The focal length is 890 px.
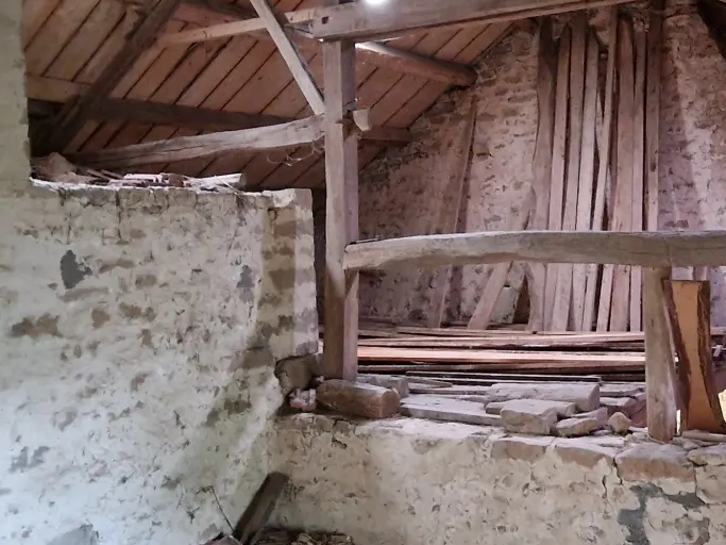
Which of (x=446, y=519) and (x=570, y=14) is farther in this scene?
(x=570, y=14)

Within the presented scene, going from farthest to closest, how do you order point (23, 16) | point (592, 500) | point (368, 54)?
1. point (368, 54)
2. point (23, 16)
3. point (592, 500)

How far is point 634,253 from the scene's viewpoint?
137 inches

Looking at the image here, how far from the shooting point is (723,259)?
329 cm

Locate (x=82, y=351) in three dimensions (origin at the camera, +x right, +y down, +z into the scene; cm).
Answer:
(-104, 29, 372)

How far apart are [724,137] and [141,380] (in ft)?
16.7

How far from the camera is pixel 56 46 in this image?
604cm

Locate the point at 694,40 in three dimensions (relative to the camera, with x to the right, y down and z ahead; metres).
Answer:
(2.82, -1.96, 7.00)

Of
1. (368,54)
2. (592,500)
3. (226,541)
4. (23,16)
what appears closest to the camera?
(592,500)

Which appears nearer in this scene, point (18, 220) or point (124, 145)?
point (18, 220)

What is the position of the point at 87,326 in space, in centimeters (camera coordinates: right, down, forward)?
(-103, 19, 373)

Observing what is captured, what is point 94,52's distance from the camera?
245 inches

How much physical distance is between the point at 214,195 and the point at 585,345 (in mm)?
2732

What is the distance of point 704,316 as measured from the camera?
3.46m

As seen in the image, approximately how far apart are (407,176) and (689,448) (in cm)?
587

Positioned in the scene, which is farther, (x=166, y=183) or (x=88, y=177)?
(x=88, y=177)

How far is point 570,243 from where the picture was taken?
12.3ft

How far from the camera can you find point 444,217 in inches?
331

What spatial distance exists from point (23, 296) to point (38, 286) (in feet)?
0.20

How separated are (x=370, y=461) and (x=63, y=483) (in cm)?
124

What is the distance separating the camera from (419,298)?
28.0ft

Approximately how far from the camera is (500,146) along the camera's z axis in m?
8.03

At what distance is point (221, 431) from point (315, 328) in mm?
711
